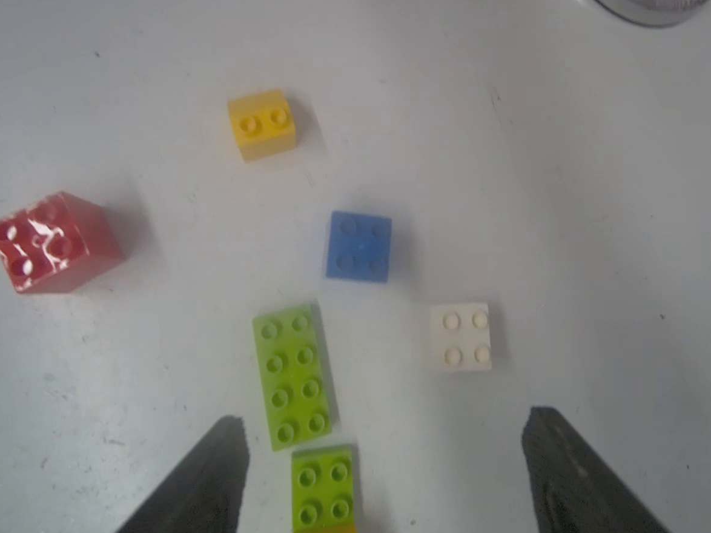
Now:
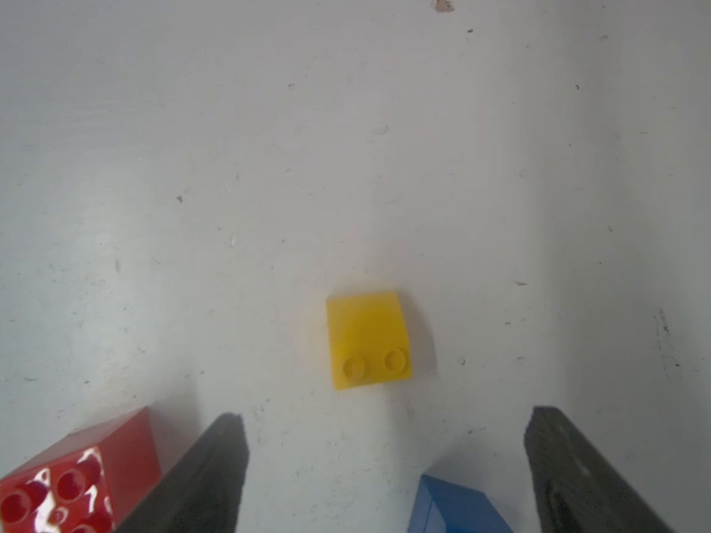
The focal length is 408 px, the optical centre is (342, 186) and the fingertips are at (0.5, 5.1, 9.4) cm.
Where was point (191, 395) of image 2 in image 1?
[135, 195]
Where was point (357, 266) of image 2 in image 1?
[246, 77]
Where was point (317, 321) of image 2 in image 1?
[222, 119]
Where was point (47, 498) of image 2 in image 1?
[31, 228]
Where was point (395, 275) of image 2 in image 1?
[277, 79]
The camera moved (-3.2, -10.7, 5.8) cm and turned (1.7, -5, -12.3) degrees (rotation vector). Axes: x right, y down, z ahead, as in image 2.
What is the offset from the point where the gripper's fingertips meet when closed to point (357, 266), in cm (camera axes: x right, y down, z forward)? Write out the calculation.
In image 1: (246, 77)
Lens distortion: small
With the camera's turn undone = (246, 77) rotated by (-1.7, 5, 12.3) degrees = (307, 77)
Shift in y = 77 - 266 = -189 px
Pixels from centre = 77 - 186 = -109 px
Depth = (focal length * move down - pixels from centre * move ahead) / shift = (408 * (-10.7) - (-109) * 5.8) / (-189) = (-4365.6 - (-632.2)) / (-189) = -3733.4 / (-189) = 19.8 cm
Right of the camera ≈ 0.7 cm
Down from the camera ≈ 3.6 cm
From the fingertips = (right, down, depth) - fingertips = (0.7, 3.6, 19.8) - (0.5, 5.1, 9.4) = (0.2, -1.5, 10.4) cm
Is that point where the fingertips would close? no
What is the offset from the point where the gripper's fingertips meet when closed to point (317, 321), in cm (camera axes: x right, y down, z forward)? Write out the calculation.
In image 1: (222, 119)
Lens distortion: small
With the camera's turn undone = (222, 119) rotated by (-1.7, 5, 12.3) degrees = (275, 113)
Shift in y = 113 - 321 = -208 px
Pixels from centre = 113 - 186 = -73 px
Depth = (focal length * move down - pixels from centre * move ahead) / shift = (408 * (-10.7) - (-73) * 5.8) / (-208) = (-4365.6 - (-423.4)) / (-208) = -3942.2 / (-208) = 19.0 cm
Right of the camera ≈ -1.2 cm
Down from the camera ≈ 5.8 cm
From the fingertips = (right, down, depth) - fingertips = (-1.2, 5.8, 19.0) - (0.5, 5.1, 9.4) = (-1.7, 0.7, 9.6) cm
Is that point where the fingertips would close? no
